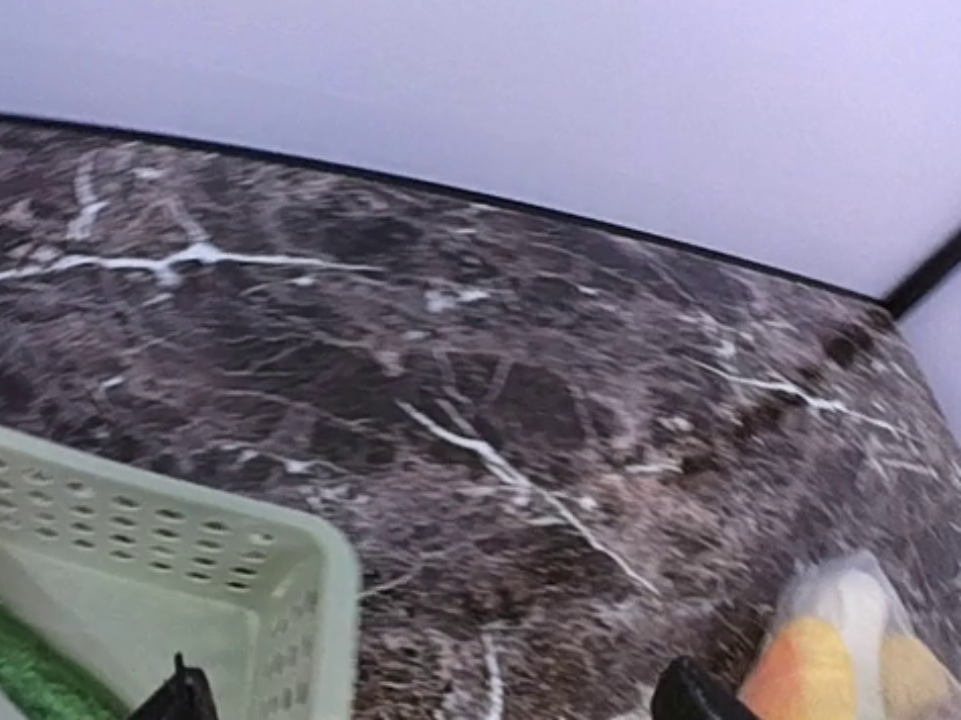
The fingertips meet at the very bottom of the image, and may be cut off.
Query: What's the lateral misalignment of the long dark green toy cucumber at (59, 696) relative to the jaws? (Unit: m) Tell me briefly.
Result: Looks like 0.127 m left.
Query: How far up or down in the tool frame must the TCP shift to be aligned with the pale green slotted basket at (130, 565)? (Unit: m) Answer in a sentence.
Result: You'd move 0.086 m down.
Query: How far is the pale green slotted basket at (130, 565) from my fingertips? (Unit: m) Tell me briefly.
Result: About 0.181 m.
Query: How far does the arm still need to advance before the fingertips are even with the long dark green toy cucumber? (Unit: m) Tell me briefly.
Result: 0.063 m or so.
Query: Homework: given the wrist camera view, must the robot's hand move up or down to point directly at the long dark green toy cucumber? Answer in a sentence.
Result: Camera frame says down.
